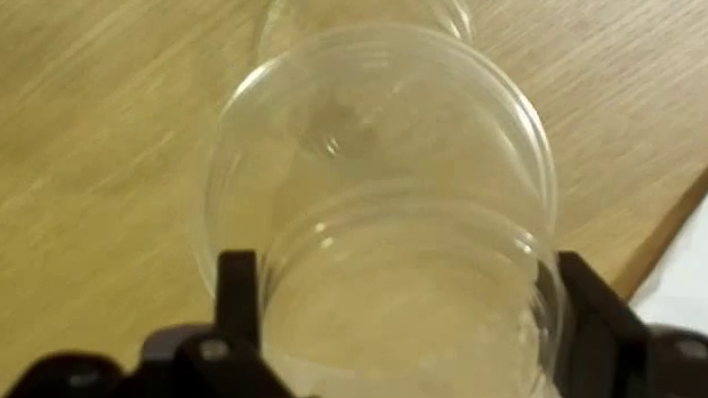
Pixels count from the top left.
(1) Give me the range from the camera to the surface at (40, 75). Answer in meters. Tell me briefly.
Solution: The surface at (40, 75) sits 0.343 meters from the camera.
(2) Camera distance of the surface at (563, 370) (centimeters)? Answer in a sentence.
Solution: The surface at (563, 370) appears at a camera distance of 15.8 centimeters.
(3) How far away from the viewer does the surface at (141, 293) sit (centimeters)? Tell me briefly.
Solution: The surface at (141, 293) is at a depth of 38.8 centimeters.
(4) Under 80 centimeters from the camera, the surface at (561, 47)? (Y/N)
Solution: Y
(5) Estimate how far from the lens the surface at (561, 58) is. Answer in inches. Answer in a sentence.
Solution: The distance between the lens and the surface at (561, 58) is 14.6 inches.
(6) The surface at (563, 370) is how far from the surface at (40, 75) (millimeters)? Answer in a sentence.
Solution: A straight line from the surface at (40, 75) to the surface at (563, 370) would be 265 millimeters long.
